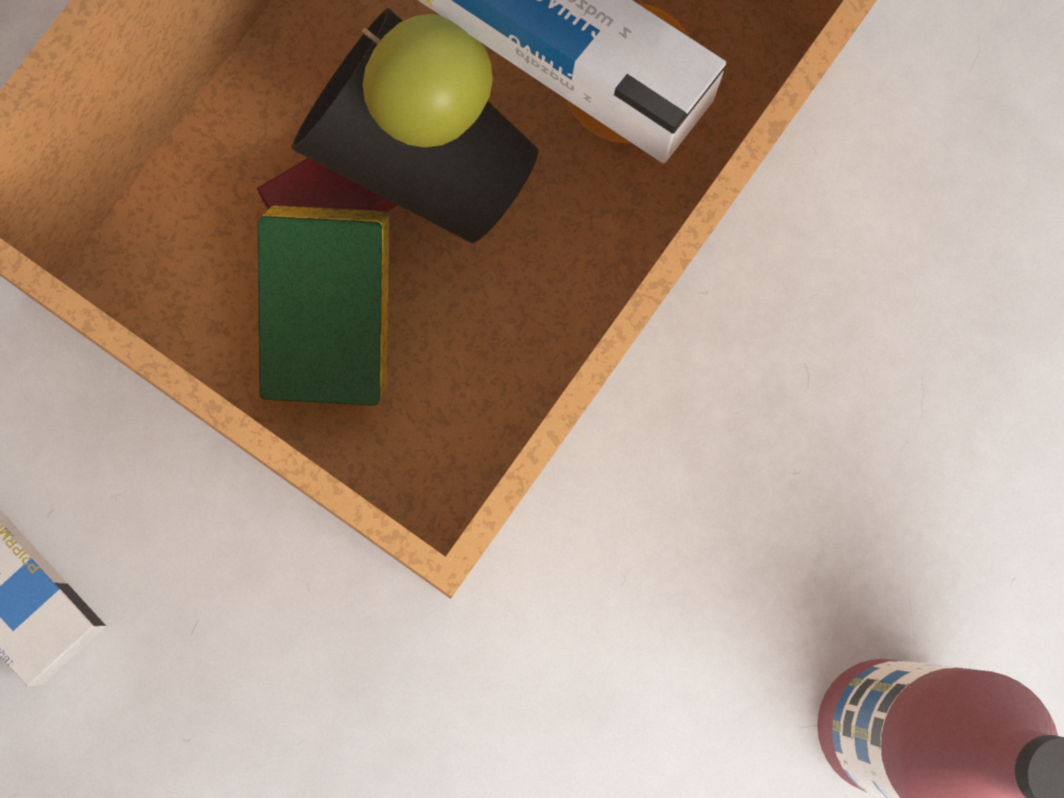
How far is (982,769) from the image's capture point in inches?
30.74

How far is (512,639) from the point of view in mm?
1017

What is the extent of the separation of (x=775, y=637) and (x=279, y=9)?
18.20 inches

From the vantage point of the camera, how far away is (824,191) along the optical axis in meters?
1.056

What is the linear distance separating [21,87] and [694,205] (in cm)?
40.1

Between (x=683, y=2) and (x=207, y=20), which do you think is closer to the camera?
(x=207, y=20)

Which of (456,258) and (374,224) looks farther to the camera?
(456,258)

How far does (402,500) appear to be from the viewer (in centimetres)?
102.0

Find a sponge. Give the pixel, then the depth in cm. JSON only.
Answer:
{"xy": [323, 305], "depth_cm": 97.5}

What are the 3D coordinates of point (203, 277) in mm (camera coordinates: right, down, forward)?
(-188, -69, 1029)

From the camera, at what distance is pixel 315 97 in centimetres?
104.5

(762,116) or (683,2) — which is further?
(683,2)

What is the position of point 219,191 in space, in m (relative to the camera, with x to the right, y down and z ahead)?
(-0.180, -0.119, 1.036)

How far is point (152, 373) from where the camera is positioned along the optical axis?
31.69 inches

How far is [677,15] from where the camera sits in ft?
3.480

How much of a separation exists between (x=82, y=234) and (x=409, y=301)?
18.7cm

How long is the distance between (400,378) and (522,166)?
0.150 m

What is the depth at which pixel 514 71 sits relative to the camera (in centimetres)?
105.2
